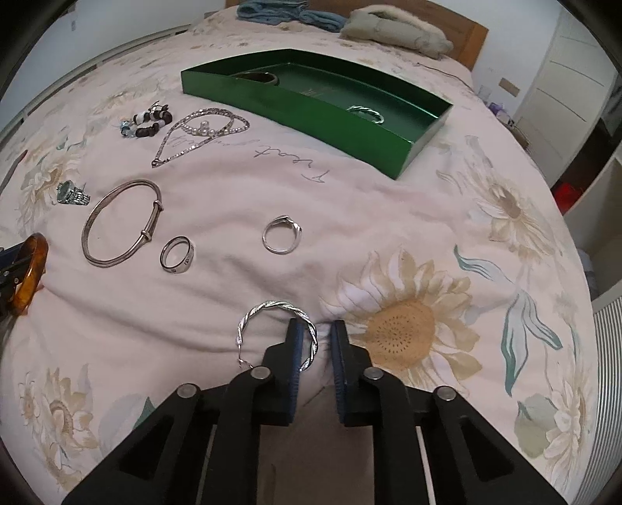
Operator: Where along the depth axis is point (505, 339), counting from the camera (mm)?
Robot: about 101 mm
Operator: Where along the depth axis is point (238, 394), counting from the camera (mm)?
Robot: about 62 mm
Operator: Where along the depth axis is point (376, 335), counting from the camera (mm)?
Robot: about 99 mm
Operator: Where along the depth axis is point (455, 229), counting from the camera (mm)?
Robot: about 141 mm
Operator: Where along the depth axis is point (323, 275), counting from the camera (mm)?
Robot: about 111 mm
Operator: Where along the depth axis is point (144, 318), counting from the camera (mm)?
Robot: about 89 mm
